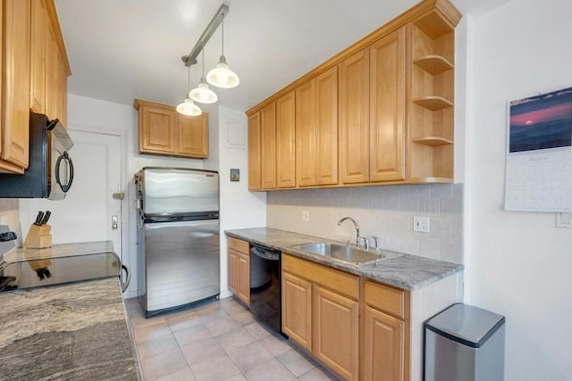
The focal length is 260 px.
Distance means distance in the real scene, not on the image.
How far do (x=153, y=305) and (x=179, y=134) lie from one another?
2.03 m

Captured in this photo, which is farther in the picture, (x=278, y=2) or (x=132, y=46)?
(x=132, y=46)

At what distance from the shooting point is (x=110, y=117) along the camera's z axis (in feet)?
10.9

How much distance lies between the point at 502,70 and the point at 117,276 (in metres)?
2.54

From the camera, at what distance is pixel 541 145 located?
1.42 meters

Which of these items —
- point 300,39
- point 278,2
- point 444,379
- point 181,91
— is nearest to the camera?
point 444,379

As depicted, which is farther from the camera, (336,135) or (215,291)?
(215,291)

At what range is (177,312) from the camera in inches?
118

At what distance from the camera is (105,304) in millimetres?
1024

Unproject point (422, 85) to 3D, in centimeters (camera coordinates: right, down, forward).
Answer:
(92, -71, 177)

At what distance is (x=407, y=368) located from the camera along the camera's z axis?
1375 millimetres

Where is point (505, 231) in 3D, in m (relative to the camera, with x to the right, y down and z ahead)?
(1.34, 0.25, 1.56)

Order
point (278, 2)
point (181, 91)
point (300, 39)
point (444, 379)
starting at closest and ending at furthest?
point (444, 379) < point (278, 2) < point (300, 39) < point (181, 91)

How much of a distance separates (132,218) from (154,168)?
0.99 meters

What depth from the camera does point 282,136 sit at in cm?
293

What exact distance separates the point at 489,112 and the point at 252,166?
100 inches

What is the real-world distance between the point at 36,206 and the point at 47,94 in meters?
1.94

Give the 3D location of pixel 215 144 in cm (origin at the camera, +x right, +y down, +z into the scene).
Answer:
(-91, -59, 348)

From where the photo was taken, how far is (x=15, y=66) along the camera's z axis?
3.32ft

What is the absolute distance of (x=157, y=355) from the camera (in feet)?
7.21

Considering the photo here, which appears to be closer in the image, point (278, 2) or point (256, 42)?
point (278, 2)

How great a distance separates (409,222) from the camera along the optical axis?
1.99 meters

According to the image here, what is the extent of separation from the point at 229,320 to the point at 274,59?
102 inches
